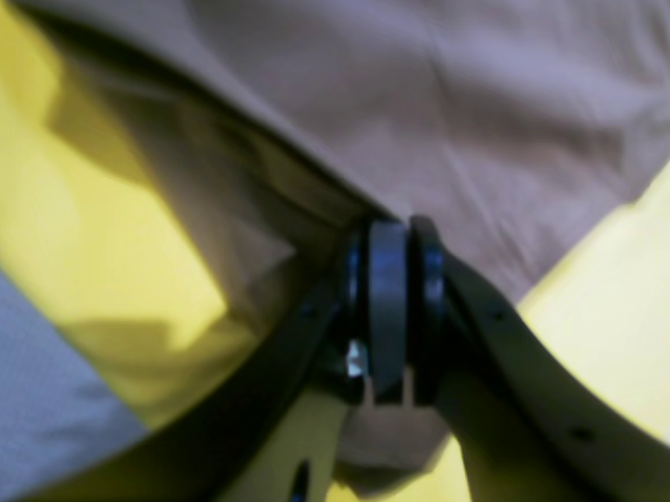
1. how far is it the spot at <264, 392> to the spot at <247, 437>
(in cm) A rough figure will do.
1
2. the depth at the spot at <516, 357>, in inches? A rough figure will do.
3
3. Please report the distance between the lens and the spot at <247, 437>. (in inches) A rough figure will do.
2
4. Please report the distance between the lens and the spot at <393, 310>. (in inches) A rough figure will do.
3
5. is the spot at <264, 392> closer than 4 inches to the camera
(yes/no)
Yes.
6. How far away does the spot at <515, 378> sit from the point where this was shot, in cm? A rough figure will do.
6
